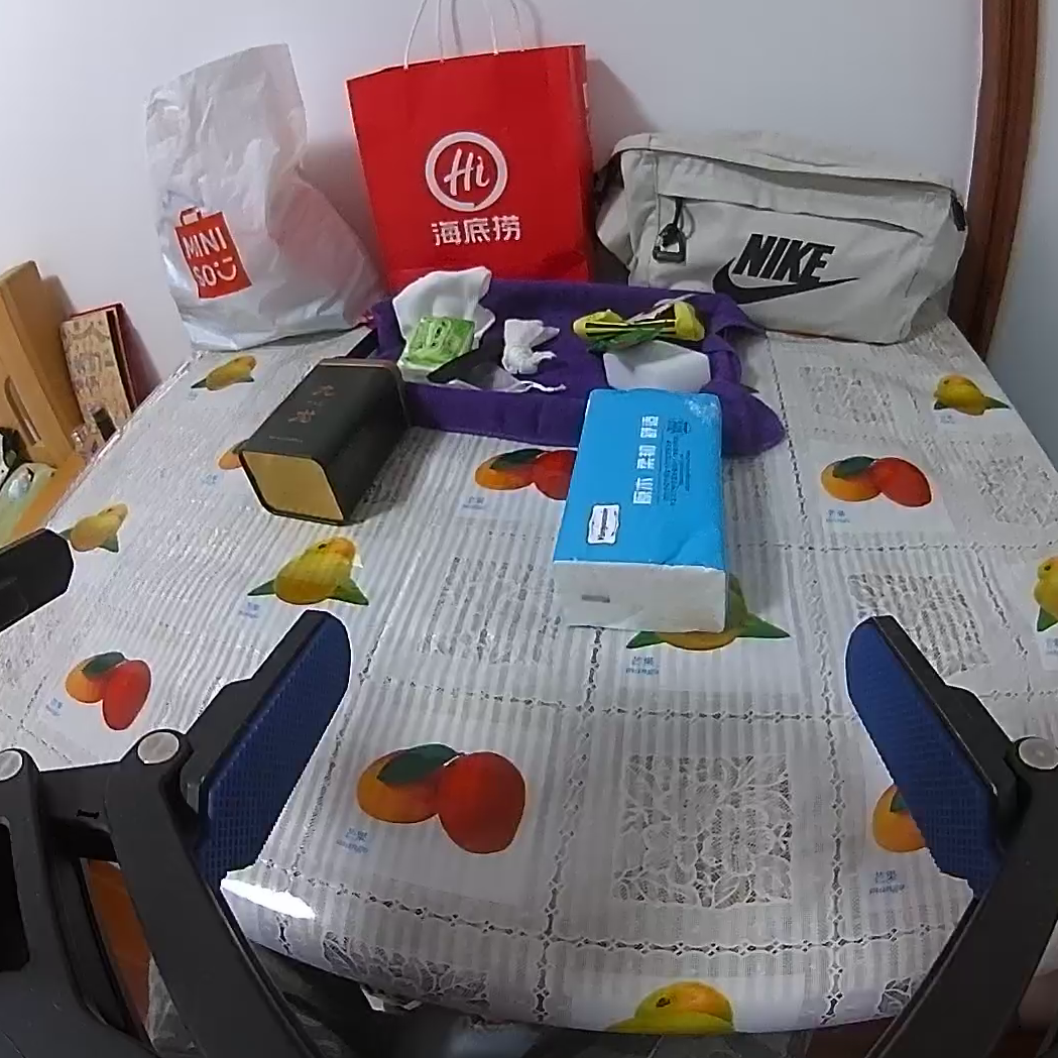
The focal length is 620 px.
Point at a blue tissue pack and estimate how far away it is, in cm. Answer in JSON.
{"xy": [638, 552], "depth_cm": 30.4}
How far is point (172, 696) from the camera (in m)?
0.287
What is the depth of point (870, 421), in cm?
47.3
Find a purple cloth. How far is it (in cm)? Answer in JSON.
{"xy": [515, 416], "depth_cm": 46.1}
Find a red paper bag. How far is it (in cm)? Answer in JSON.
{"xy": [476, 146], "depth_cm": 55.4}
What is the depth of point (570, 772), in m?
0.265
